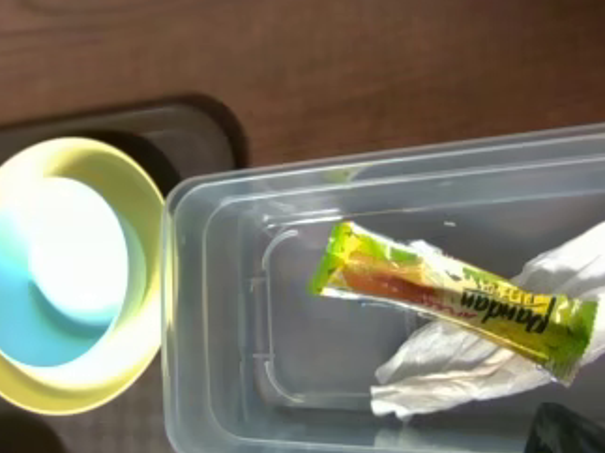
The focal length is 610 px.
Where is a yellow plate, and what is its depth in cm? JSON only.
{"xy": [83, 160], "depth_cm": 41.6}
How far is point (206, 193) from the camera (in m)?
0.290
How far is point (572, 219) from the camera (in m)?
0.306
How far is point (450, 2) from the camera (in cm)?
35.2
